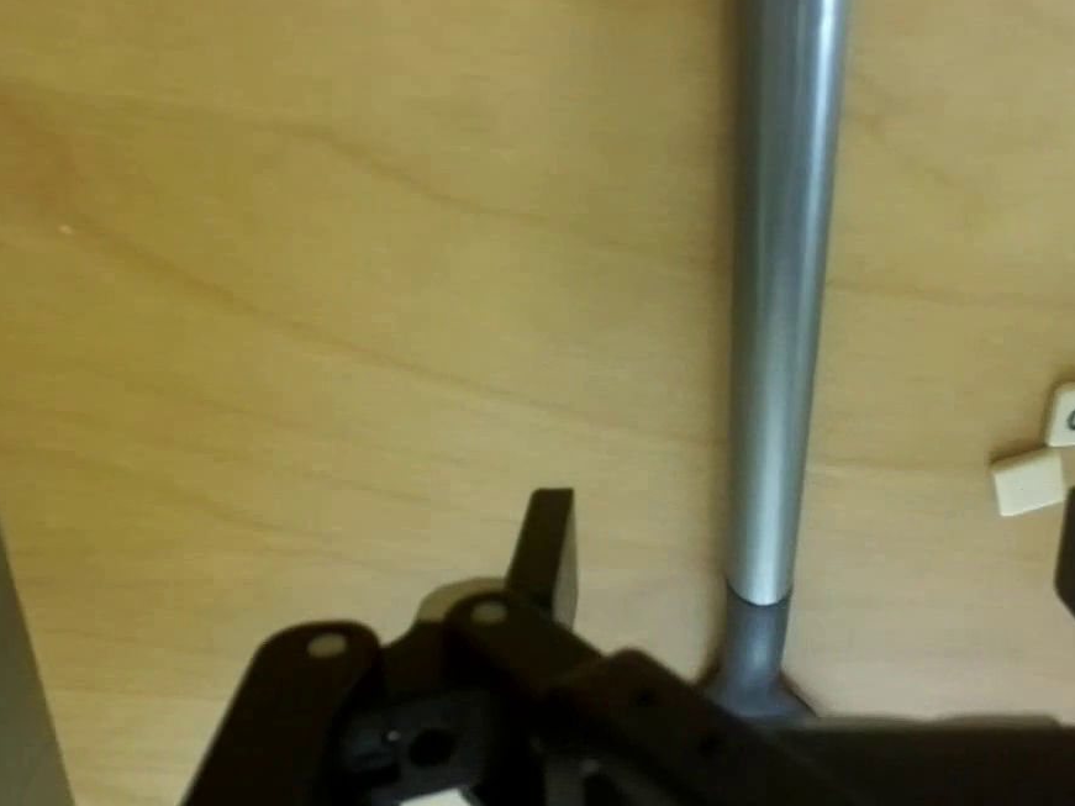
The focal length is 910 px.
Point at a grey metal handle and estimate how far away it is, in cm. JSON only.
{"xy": [781, 115], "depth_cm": 19.5}
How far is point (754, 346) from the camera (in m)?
0.228
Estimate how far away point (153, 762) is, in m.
0.324
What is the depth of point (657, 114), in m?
0.201
